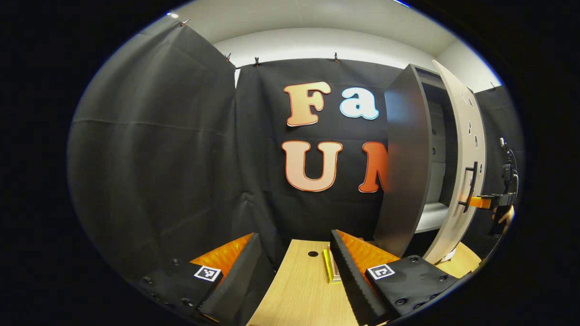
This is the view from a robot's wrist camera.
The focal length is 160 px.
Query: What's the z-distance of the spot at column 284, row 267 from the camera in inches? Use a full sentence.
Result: In camera coordinates, the spot at column 284, row 267 has a depth of 23.0 in.
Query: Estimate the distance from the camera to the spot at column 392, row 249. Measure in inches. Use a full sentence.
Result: From the lens, the spot at column 392, row 249 is about 17.0 in away.
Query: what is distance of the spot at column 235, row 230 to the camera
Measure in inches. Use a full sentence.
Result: In this image, the depth of the spot at column 235, row 230 is roughly 30.4 in.
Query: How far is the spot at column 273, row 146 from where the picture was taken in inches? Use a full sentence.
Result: The spot at column 273, row 146 lies at roughly 37.0 in from the camera.
